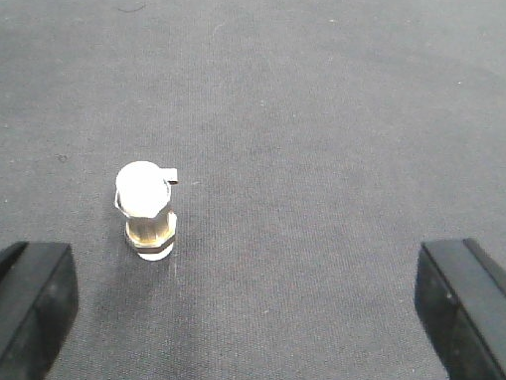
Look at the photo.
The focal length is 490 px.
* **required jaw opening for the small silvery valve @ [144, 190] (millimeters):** 41
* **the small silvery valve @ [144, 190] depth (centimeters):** 35.6
